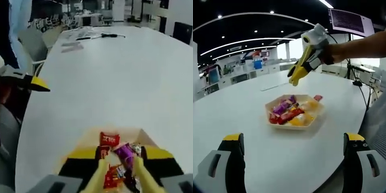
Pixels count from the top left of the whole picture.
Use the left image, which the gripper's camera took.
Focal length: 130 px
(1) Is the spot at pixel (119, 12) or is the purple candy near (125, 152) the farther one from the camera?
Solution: spot at pixel (119, 12)
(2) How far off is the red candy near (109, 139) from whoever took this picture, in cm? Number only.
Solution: 25.3
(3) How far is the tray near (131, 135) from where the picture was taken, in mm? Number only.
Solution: 257
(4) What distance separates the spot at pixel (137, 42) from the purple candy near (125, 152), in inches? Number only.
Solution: 33.7
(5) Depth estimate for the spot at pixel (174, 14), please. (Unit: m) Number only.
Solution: 2.085
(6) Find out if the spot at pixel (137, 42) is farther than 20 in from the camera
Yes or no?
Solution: Yes.
